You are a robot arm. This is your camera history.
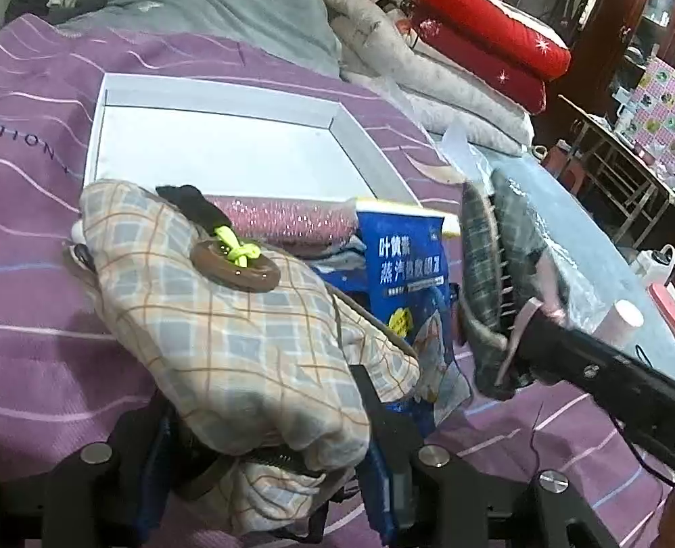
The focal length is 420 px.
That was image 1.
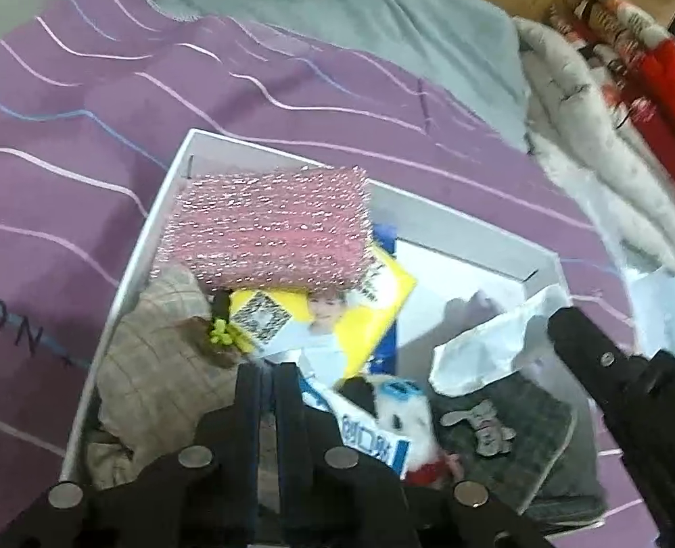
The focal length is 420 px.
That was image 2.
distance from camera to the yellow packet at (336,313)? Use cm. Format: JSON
{"value_cm": 19.1}
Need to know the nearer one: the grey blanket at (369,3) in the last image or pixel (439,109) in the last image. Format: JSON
{"value": "pixel (439,109) in the last image"}
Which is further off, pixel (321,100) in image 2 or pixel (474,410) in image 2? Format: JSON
{"value": "pixel (321,100) in image 2"}
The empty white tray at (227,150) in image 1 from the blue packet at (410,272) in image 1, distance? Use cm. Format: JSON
{"value_cm": 23.4}
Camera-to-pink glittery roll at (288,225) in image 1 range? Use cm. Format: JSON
{"value_cm": 22.5}
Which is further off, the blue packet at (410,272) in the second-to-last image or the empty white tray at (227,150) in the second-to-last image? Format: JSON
{"value": "empty white tray"}
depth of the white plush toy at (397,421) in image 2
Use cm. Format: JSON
{"value_cm": 15.9}
